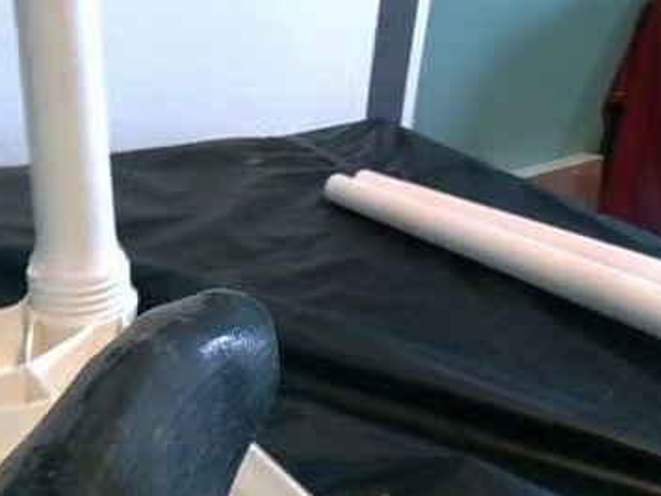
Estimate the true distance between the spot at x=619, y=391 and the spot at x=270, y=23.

Measured in 3D, the distance from the spot at x=619, y=391 to the spot at x=270, y=23 is 533 mm.

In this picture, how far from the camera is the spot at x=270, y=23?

The estimated depth of the spot at x=270, y=23 from the camera is 817 mm.

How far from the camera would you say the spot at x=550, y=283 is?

The spot at x=550, y=283 is at a depth of 593 mm.

